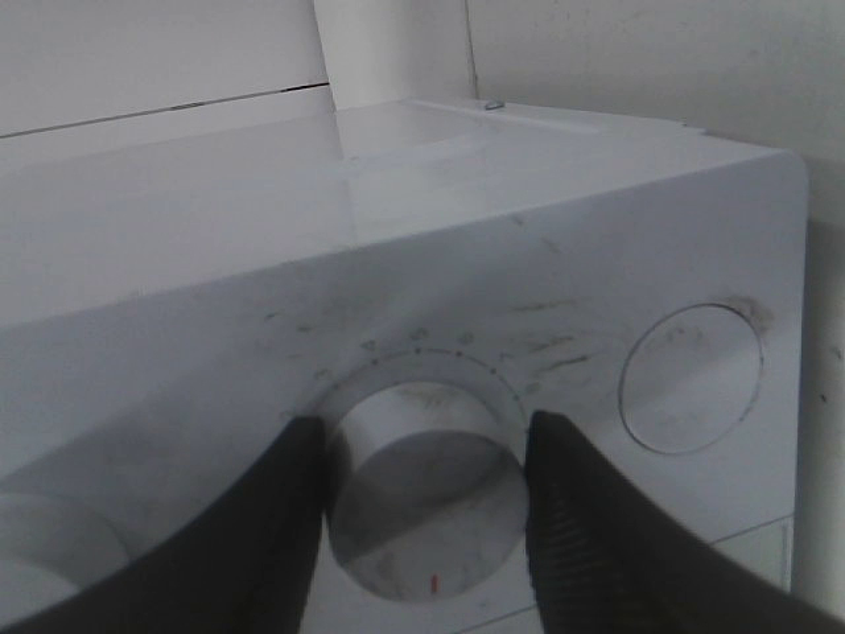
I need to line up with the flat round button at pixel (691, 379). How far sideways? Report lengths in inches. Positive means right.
+2.3
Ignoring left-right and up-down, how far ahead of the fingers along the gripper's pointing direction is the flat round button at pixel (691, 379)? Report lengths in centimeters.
2.5
